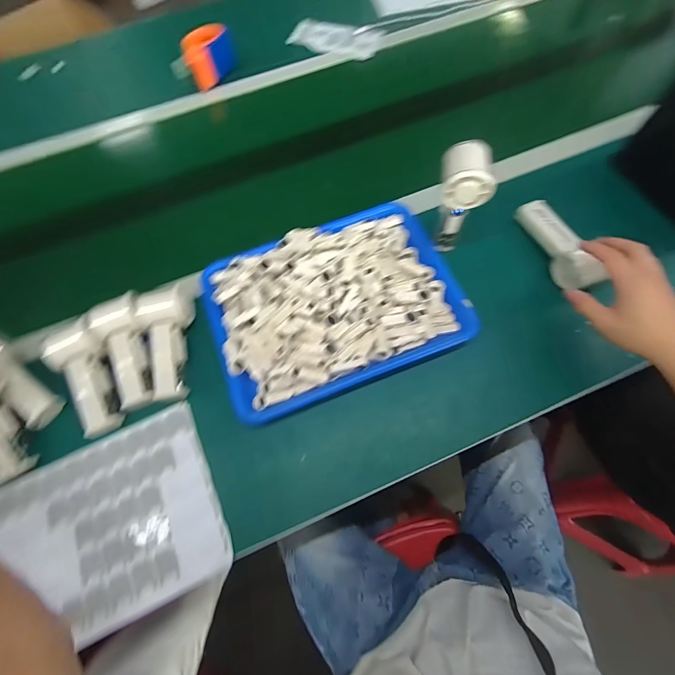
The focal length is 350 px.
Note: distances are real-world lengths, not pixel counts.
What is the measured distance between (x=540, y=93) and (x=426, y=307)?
1.23 metres

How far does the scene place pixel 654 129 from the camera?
20.05 inches

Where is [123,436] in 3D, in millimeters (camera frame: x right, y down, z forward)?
(-280, 129, 457)

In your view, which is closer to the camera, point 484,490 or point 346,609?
point 346,609

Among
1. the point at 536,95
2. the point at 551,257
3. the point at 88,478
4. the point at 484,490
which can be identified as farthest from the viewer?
the point at 536,95

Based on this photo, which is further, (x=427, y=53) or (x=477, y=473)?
(x=427, y=53)

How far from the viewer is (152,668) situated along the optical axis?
1.787 feet

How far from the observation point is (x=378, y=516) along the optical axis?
75.2 cm

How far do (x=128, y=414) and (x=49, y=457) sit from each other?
0.11 meters

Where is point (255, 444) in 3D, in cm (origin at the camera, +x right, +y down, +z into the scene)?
(-10.3, 13.5, 43.9)

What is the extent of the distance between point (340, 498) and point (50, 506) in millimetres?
349

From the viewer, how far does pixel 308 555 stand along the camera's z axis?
549 mm

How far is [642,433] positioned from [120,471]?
0.74m

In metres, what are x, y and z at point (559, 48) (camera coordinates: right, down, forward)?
(0.688, -0.895, 1.084)

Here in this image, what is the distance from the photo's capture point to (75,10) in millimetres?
1373

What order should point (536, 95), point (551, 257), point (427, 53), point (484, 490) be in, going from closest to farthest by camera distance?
point (551, 257)
point (484, 490)
point (427, 53)
point (536, 95)

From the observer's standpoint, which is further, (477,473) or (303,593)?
(477,473)

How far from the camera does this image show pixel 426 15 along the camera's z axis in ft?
2.52

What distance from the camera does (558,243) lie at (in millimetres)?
498

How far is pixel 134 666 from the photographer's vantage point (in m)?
0.53

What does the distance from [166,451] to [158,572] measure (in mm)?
131

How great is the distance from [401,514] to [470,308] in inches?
22.54

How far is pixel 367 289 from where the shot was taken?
48.2cm
